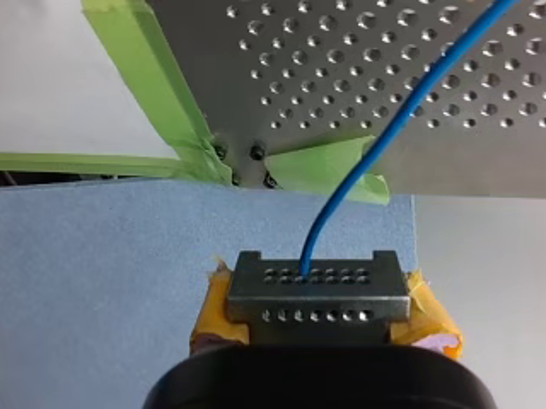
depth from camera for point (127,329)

Measured from the camera, point (127,329) is 592mm away.

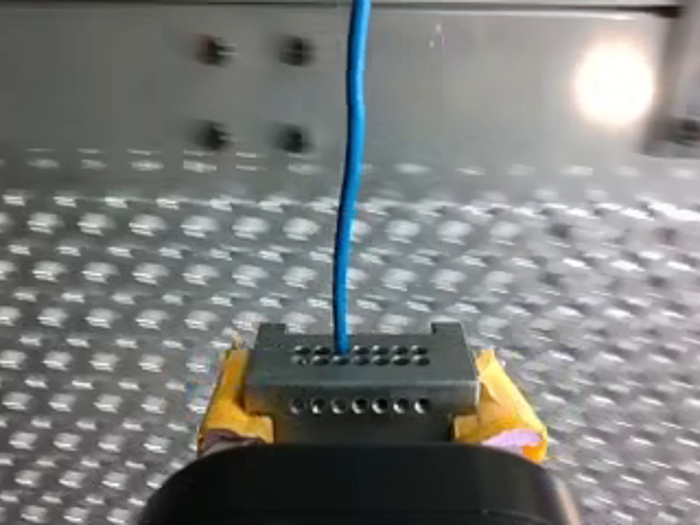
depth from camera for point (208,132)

Measured from the camera, point (208,132) is 245mm away.

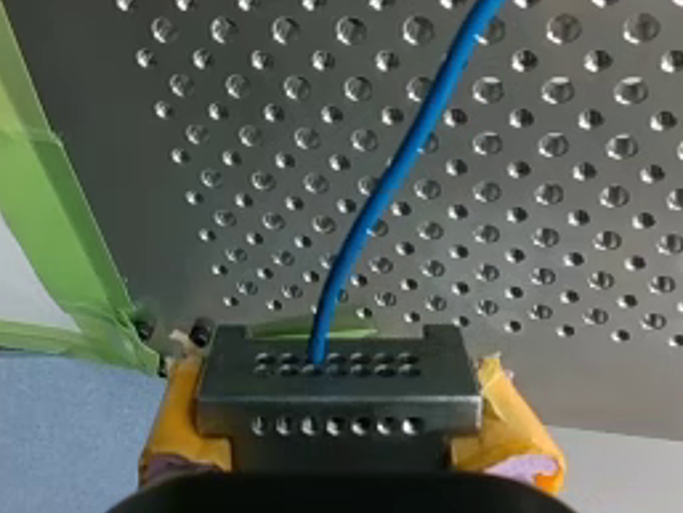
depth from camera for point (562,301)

Measured from the camera, point (562,301) is 304mm away.

